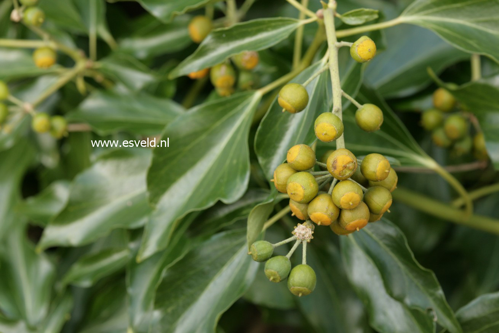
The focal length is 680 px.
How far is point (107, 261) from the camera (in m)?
0.260
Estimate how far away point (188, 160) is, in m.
0.213
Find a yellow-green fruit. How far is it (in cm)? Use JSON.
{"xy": [323, 210], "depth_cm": 16.5}
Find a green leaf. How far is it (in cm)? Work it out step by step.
Position in the image: (199, 164)
Opposite edges: (138, 257), (249, 92)
Size in the image = sqrt((249 - 138)**2 + (257 - 92)**2) = 199 px
Actual size ~ 6.2 cm
Distance = focal length * actual size / size in the image = 680 * 6.2 / 199 = 21.2 cm
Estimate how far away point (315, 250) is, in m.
0.258
